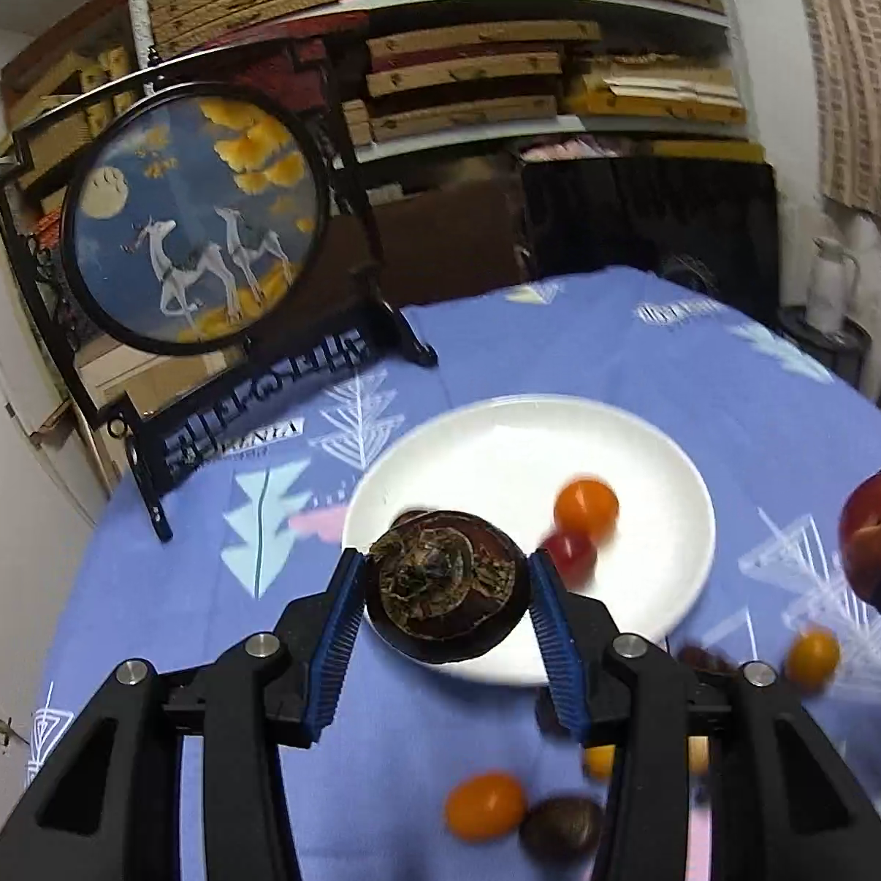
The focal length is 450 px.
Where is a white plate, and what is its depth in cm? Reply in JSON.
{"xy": [497, 462], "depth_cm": 37.9}
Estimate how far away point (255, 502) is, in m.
0.41
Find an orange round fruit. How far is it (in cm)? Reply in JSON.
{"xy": [485, 808], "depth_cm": 15.7}
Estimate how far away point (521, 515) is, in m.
0.33
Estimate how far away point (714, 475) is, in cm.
32.3
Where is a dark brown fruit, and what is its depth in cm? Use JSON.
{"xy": [448, 594], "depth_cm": 10.2}
